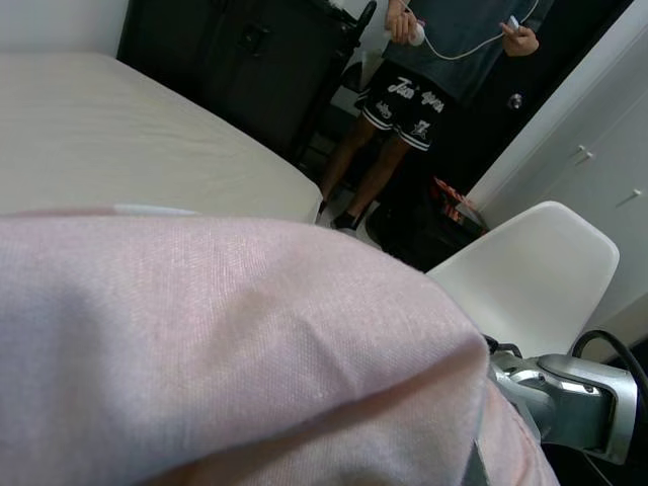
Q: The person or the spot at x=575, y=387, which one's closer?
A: the spot at x=575, y=387
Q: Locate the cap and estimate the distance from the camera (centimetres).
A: not in frame
